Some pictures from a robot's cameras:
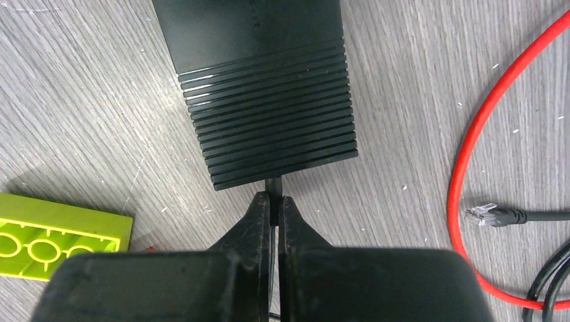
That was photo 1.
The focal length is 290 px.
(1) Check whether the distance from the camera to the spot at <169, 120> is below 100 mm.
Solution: nope
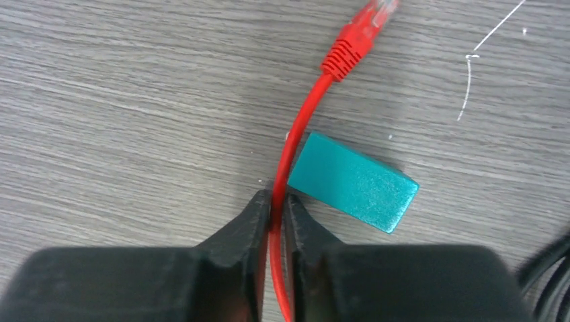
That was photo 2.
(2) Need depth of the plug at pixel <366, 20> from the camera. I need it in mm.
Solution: 123 mm
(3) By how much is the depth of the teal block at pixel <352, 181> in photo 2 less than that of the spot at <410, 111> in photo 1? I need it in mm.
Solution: 32 mm
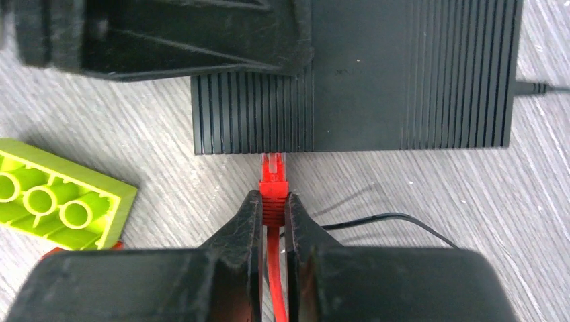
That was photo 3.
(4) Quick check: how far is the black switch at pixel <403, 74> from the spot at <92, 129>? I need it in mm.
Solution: 148 mm
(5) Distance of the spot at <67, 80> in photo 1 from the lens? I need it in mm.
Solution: 126 mm
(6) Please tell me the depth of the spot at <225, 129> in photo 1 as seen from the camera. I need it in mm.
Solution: 116 mm
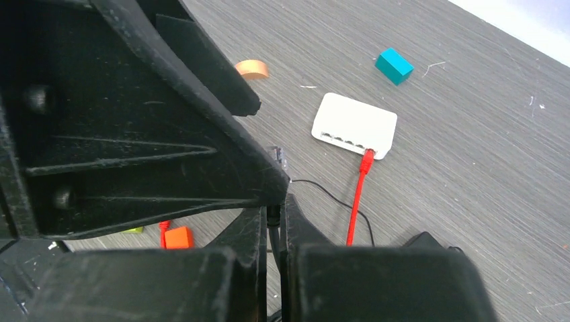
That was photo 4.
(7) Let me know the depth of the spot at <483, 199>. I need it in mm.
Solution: 376 mm
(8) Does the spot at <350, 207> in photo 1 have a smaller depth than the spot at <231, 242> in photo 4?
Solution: nope
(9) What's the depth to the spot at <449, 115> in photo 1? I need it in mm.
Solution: 156 mm
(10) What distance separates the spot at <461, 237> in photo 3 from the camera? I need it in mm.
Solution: 163 mm
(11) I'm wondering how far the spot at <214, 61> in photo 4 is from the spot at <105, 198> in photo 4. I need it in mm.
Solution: 96 mm
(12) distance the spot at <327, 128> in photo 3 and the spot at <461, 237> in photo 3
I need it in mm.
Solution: 107 mm
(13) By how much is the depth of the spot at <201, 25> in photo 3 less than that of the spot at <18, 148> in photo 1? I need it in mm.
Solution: 53 mm
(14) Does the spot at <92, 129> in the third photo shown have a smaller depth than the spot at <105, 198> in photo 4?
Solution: nope
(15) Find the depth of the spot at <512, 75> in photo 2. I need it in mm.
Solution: 128 mm
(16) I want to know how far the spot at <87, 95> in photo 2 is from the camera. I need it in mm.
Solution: 153 mm
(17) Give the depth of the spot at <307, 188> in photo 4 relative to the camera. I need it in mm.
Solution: 375 mm
